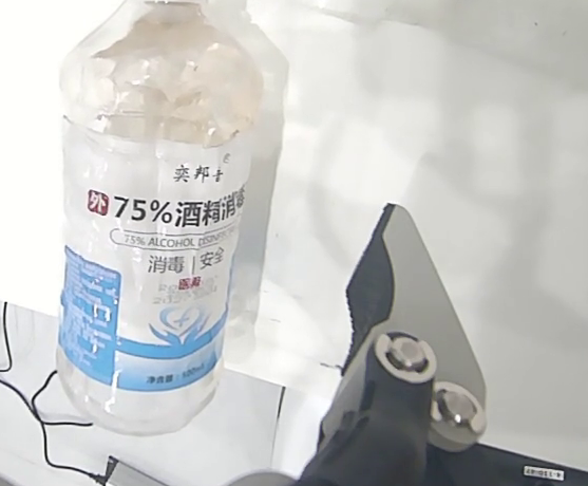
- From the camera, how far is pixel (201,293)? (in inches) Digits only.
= 6.6
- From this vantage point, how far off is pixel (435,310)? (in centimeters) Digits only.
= 11.0
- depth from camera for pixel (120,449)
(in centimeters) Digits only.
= 116.8
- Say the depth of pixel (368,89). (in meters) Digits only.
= 0.182
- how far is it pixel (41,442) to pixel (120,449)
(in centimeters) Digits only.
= 23.2
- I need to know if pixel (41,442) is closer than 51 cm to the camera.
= No.
